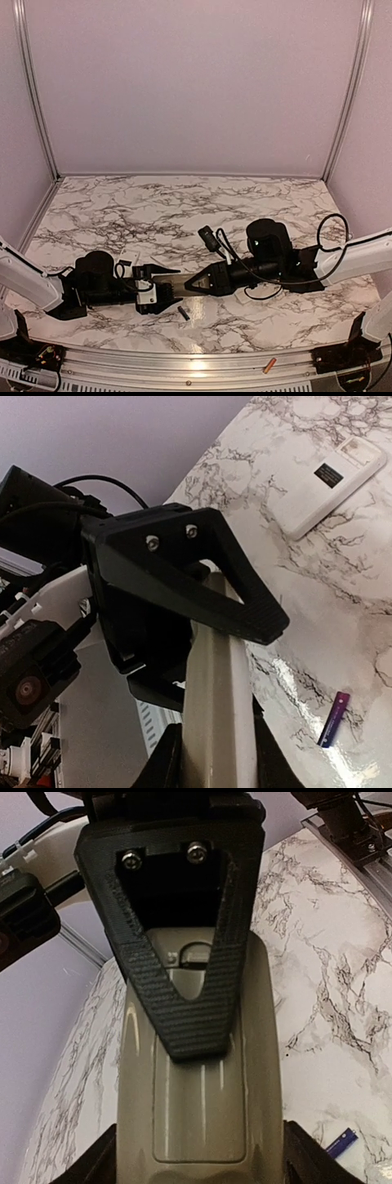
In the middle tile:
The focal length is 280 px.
the flat white cover at (331, 475) left or right of hand = right
forward gap from the jaw tips along the tool axis to the flat white cover at (331, 475) = 20.7cm
